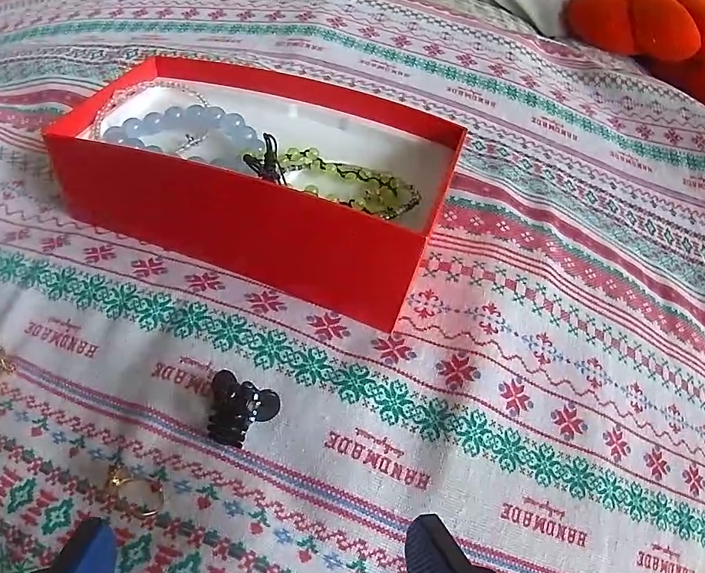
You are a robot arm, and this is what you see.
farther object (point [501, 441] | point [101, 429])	point [501, 441]
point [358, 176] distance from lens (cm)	21
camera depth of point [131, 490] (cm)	13
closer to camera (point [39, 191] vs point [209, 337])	point [209, 337]
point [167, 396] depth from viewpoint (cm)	16
